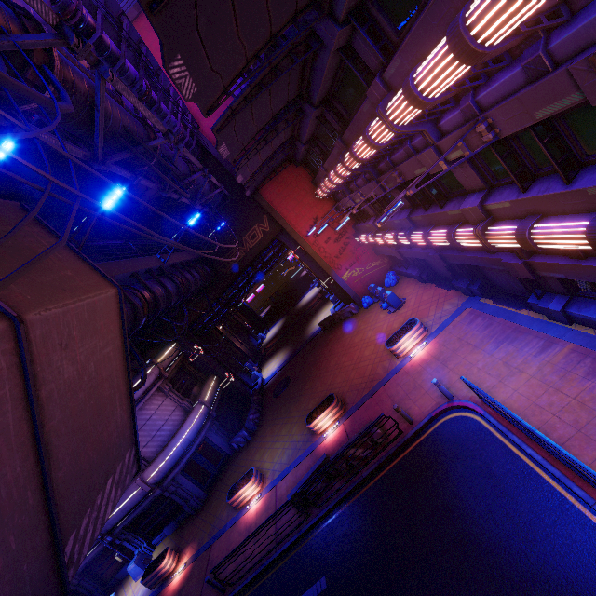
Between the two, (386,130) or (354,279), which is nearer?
(386,130)

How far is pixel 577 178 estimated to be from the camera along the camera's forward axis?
632cm

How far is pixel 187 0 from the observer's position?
15.6 ft

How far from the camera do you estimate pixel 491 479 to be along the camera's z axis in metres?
8.71

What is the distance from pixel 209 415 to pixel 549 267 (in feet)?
73.0

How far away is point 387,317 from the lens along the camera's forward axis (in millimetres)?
20375

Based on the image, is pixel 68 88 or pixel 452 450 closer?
pixel 68 88

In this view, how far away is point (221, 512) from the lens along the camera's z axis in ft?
59.1

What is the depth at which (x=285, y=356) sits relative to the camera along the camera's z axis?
30.9m

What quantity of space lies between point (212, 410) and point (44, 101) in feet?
74.8

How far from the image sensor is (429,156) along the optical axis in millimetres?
8984

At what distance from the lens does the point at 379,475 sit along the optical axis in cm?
1172

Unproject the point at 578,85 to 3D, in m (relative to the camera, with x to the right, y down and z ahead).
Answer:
(4.51, -3.42, 4.79)

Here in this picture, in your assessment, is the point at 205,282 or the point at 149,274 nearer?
the point at 149,274

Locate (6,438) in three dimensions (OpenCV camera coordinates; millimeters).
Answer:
(-3971, 1912, 4066)

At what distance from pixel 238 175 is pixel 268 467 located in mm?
16574

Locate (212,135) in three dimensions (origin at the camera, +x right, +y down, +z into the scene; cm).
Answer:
(-622, -1187, 2177)

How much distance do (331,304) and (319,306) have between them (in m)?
2.93

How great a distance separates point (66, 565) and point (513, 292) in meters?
16.2

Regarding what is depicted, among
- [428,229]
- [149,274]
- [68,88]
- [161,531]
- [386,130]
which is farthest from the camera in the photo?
[161,531]

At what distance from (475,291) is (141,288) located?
1543 cm

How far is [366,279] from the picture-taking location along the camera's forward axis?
24.7 meters

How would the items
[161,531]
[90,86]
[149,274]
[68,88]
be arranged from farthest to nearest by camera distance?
[161,531] > [149,274] > [90,86] > [68,88]
